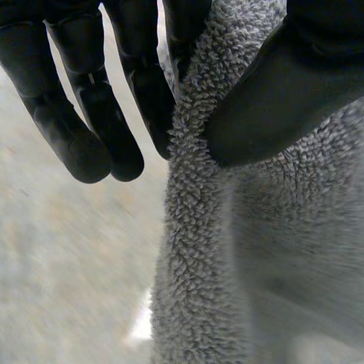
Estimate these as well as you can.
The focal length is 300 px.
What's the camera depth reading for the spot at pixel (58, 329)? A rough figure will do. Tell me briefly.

Close to 542 mm.

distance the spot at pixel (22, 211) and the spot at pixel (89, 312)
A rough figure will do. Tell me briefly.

It comes to 236 mm.

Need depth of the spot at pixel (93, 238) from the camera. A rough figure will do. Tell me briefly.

Maybe 566 mm.

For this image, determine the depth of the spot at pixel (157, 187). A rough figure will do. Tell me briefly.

Depth: 582 mm.

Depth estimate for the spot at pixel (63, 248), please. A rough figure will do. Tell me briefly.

Close to 564 mm.

